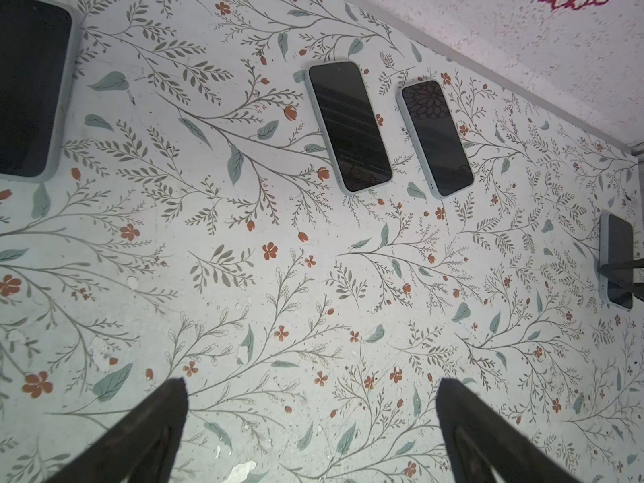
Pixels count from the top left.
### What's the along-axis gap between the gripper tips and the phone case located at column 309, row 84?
The phone case located at column 309, row 84 is 29.9 cm ahead.

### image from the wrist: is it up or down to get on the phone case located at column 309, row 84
Head up to aim at the phone case located at column 309, row 84.

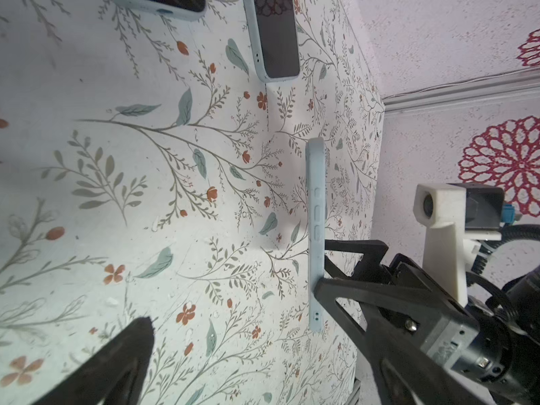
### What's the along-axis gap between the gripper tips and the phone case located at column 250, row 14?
The phone case located at column 250, row 14 is 20.1 cm ahead.

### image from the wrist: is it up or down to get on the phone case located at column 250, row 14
Head up to aim at the phone case located at column 250, row 14.

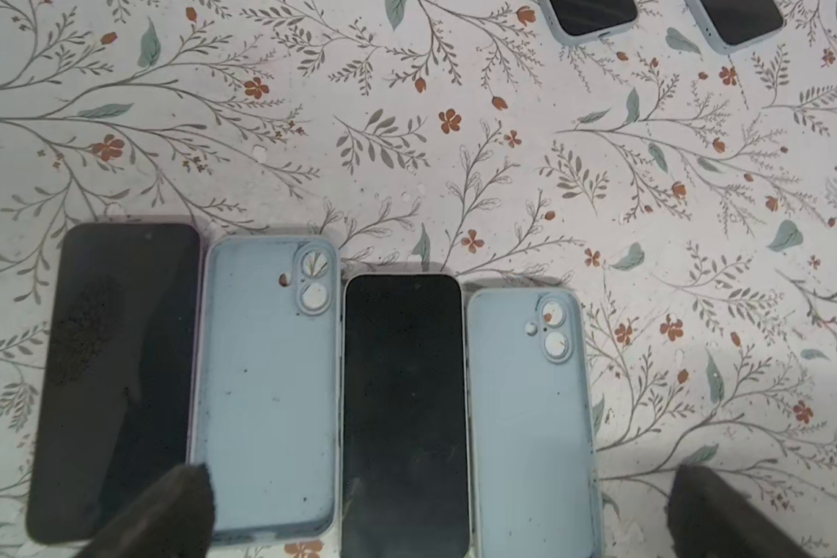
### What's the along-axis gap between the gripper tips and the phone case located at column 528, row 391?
The phone case located at column 528, row 391 is 15.9 cm ahead.

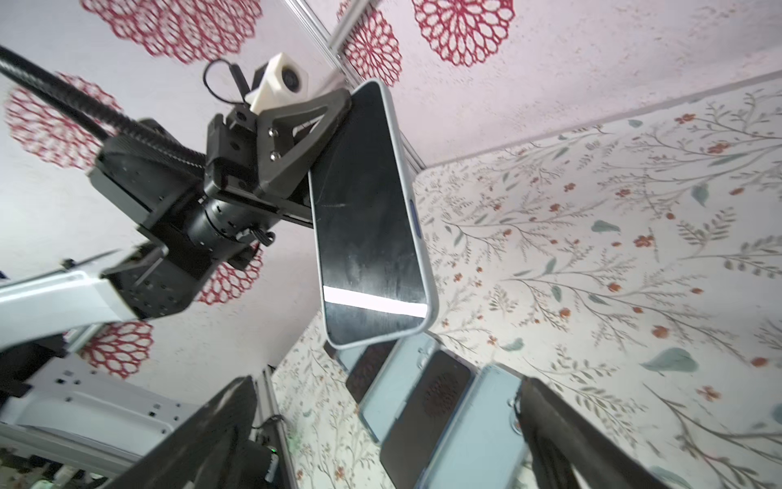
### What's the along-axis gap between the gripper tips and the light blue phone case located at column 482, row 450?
The light blue phone case located at column 482, row 450 is 9.3 cm ahead.

